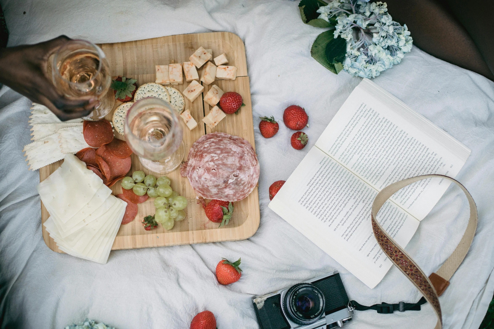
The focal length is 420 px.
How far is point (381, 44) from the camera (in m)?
0.636
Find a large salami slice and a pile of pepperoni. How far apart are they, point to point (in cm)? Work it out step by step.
Large salami slice: pixel (222, 167), depth ≈ 58.5 cm
Pile of pepperoni: pixel (105, 152), depth ≈ 60.6 cm
Gap across the image ≈ 17.2 cm
Depth gap = 60.6 - 58.5 = 2.1 cm
Distance = √(gap across the image² + depth gap²) = √(17.2² + 2.1²) = 17.3 cm
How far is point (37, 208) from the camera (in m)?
0.636
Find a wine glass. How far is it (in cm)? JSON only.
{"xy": [82, 73], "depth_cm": 55.5}
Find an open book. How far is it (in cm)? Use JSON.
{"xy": [362, 173], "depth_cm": 64.7}
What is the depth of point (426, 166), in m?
0.646
